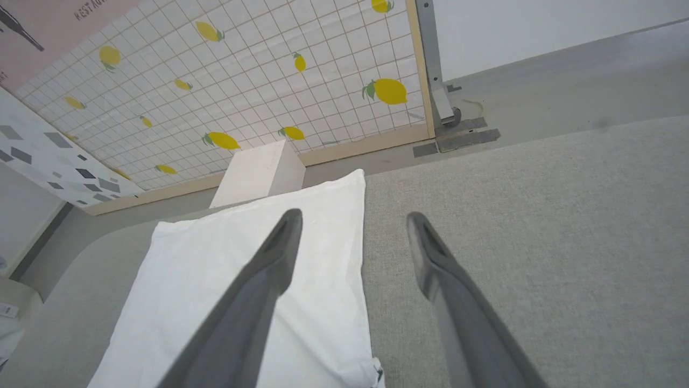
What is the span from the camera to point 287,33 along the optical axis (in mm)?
642

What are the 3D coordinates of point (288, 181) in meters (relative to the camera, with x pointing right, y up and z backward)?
(-0.184, 0.038, -0.875)

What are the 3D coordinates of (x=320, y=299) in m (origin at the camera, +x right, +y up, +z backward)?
(-0.023, -0.101, -0.249)

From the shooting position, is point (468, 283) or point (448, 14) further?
point (448, 14)

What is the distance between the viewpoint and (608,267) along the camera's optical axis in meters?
0.191

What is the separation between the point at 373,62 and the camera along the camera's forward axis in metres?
0.676

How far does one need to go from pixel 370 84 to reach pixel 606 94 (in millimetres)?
651

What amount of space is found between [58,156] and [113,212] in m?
0.442

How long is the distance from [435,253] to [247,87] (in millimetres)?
815

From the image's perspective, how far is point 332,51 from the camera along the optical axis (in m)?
0.667

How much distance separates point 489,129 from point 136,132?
118.5 centimetres

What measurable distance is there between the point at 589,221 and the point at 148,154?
127.2 centimetres

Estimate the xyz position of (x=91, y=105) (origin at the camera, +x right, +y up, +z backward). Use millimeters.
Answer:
(-844, 291, -847)

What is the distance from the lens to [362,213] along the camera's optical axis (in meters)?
0.306

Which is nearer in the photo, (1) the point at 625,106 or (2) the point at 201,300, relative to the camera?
(2) the point at 201,300

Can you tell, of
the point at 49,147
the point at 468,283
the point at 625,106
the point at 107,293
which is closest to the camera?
the point at 468,283

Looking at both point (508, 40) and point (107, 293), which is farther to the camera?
point (508, 40)

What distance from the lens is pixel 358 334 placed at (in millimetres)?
217

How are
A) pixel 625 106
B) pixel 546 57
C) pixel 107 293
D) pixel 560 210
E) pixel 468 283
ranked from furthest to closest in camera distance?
pixel 546 57, pixel 625 106, pixel 107 293, pixel 560 210, pixel 468 283

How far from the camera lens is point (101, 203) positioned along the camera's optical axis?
1316 millimetres

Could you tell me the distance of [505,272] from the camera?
0.697 ft

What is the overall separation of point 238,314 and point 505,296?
207 mm

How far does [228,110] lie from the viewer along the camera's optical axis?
2.727 ft
